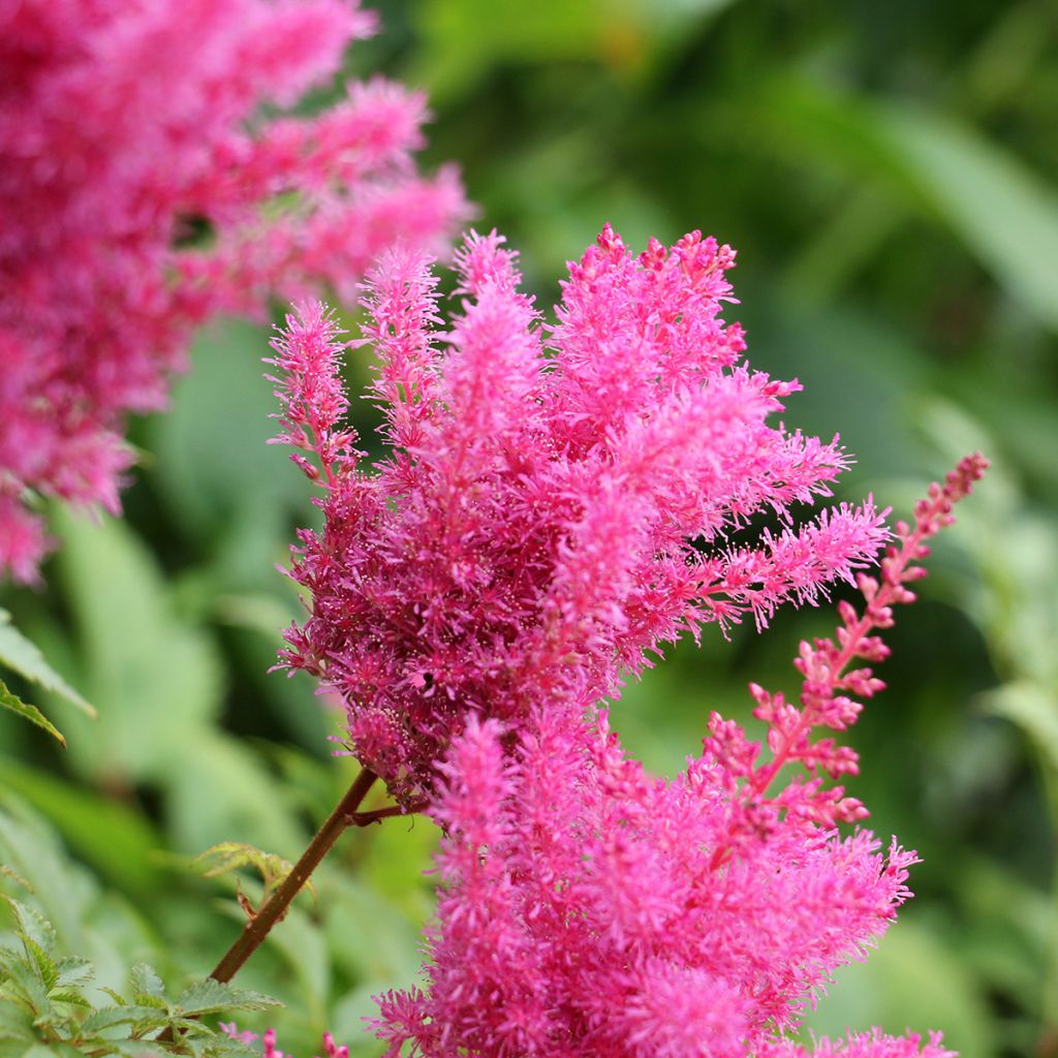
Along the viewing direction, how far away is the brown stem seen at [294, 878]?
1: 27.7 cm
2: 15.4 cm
1: 27.7 cm
